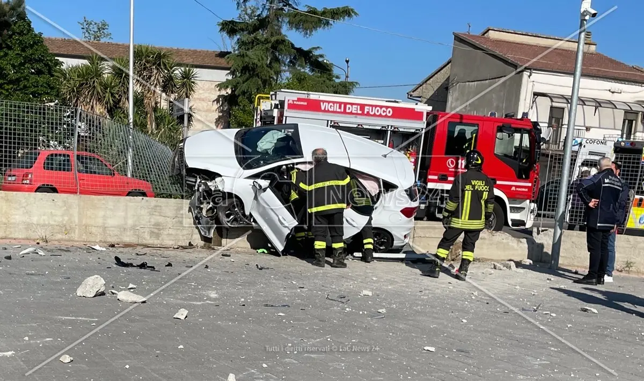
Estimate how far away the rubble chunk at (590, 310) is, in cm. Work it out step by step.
Edge pixels: (580, 308), (598, 312)
True span ≈ 20.9 cm
Span in pixels = √((598 - 580)² + (312 - 308)²) = 18 px
Focal length ≈ 580 px
Distance = focal length × true span / span in pixels = 580 × 20.9 / 18 = 673.4 cm
